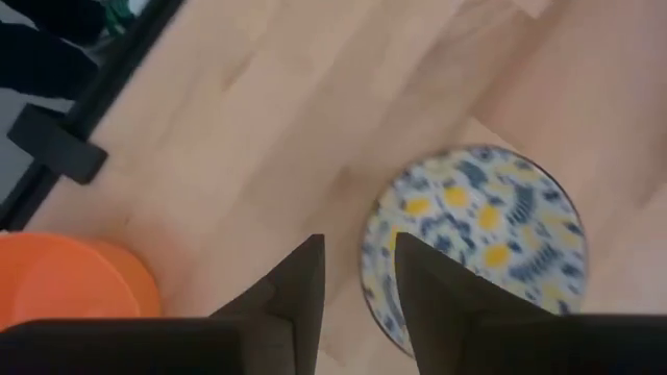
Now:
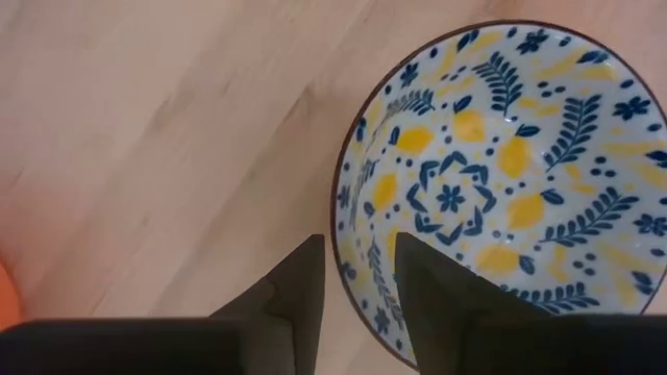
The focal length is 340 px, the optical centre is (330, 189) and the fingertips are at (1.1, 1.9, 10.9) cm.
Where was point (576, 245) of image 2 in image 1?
[528, 282]
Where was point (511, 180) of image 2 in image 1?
[486, 234]
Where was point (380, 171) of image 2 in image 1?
[393, 227]
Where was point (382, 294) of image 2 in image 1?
[390, 307]
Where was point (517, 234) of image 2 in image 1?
[490, 272]
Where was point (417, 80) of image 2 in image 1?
[418, 171]
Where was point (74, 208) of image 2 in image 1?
[194, 244]
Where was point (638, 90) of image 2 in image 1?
[553, 186]
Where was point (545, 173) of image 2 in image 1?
[510, 230]
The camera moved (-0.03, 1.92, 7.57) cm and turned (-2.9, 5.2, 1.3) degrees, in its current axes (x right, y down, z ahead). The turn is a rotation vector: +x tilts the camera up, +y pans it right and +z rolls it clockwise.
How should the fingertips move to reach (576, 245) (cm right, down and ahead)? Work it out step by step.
Match in image 1: (528, 282)
Lens distortion: small
Corrected for the turn = (528, 282) rotated by (2.9, -5.2, -1.3) degrees = (488, 256)
Shift in x = 488 - 576 = -88 px
Pixels from centre = 488 - 330 = 158 px
Depth = (focal length × move right - pixels from centre × move ahead) / shift = (340 × (-0.03) - 158 × 7.57) / (-88) = (-10.2 - 1196.06) / (-88) = -1206.26 / (-88) = 13.7 cm
Right of the camera ≈ 10.1 cm
Down from the camera ≈ 2.3 cm
Offset = (right, down, depth) - fingertips = (10.1, 2.3, 13.7) - (1.1, 1.9, 10.9) = (9.0, 0.4, 2.8) cm
Would closing now pinch that exact spot? no
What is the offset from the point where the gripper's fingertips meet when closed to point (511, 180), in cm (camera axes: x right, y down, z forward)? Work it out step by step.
Match in image 1: (486, 234)
Lens distortion: small
Corrected for the turn = (486, 234) rotated by (2.9, -5.2, -1.3) degrees = (450, 212)
Shift in x = 450 - 511 = -61 px
Pixels from centre = 450 - 330 = 120 px
Depth = (focal length × move right - pixels from centre × move ahead) / shift = (340 × (-0.03) - 120 × 7.57) / (-61) = (-10.2 - 908.4) / (-61) = -918.6 / (-61) = 15.1 cm
Right of the camera = (x - centre x) × depth / focal length = (511 - 330) × 15.1 / 340 = 8.0 cm
Down from the camera = (y - centre y) × depth / focal length = (180 - 189) × 15.1 / 340 = -0.4 cm
Offset = (right, down, depth) - fingertips = (8.0, -0.4, 15.1) - (1.1, 1.9, 10.9) = (6.9, -2.3, 4.2) cm
Would closing now pinch that exact spot? no
